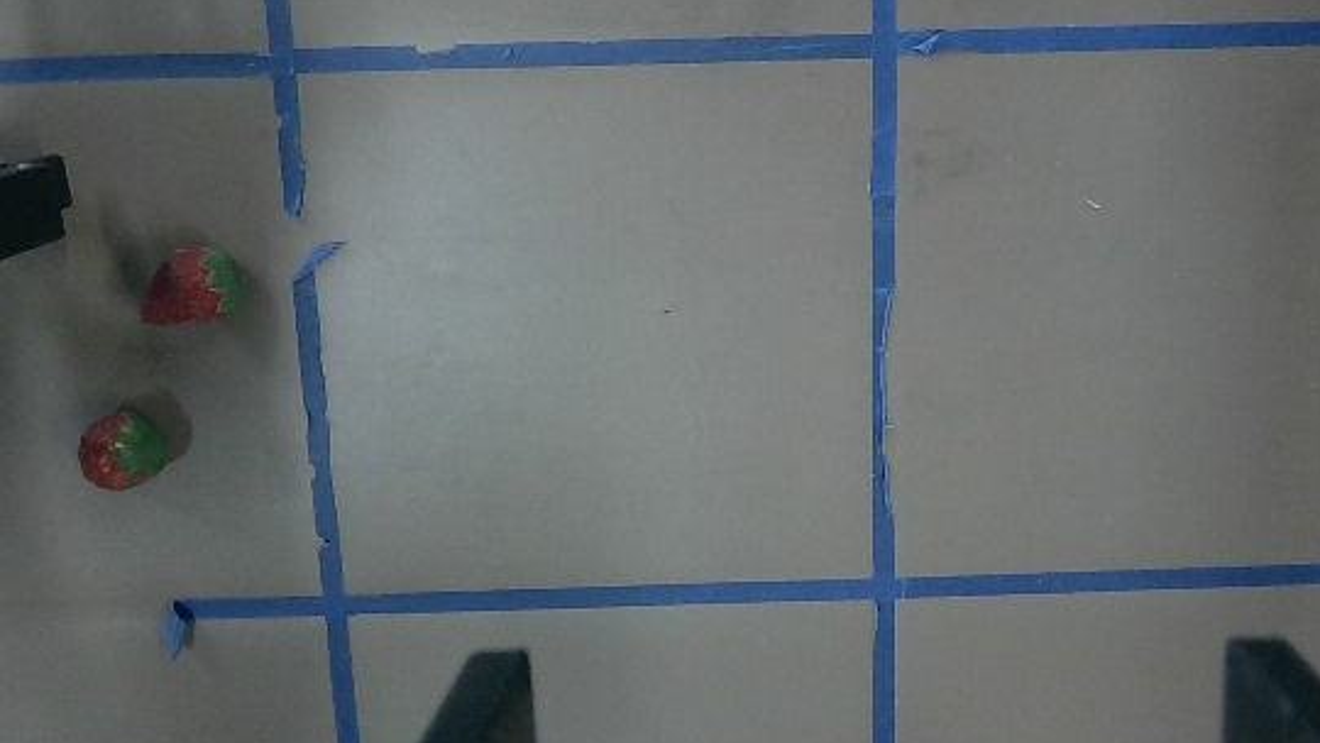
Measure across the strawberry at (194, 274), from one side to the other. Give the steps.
Physical size ≈ 2.9 cm
Edge pixels: (194, 248), (194, 321)
Size in pixels = 321 − 248 = 73 px
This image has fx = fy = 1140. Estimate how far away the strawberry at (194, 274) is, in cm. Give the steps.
Distance = focal length × physical size / size in pixels = 1140 × 2.9 / 73 = 45.3 cm
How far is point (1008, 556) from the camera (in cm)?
50.9
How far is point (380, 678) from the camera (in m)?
0.51
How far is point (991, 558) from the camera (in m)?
0.51
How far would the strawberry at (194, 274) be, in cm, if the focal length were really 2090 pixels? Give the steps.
Distance = focal length × physical size / size in pixels = 2090 × 2.9 / 73 = 83.0 cm
